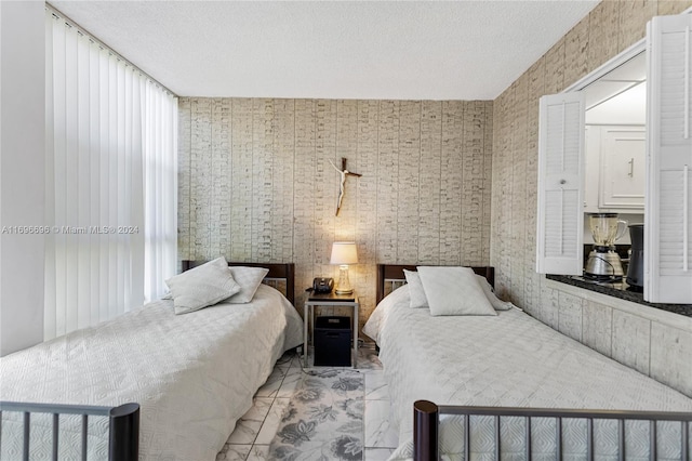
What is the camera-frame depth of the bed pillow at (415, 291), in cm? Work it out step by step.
Opposite edges: (412, 270), (418, 308)
Real span across the line of sight ≈ 33.9 cm
Span in pixels = √((418 − 412)² + (308 − 270)²) = 38 px
Focal length ≈ 340 px
Distance = focal length × real span / span in pixels = 340 × 33.9 / 38 = 303.3 cm
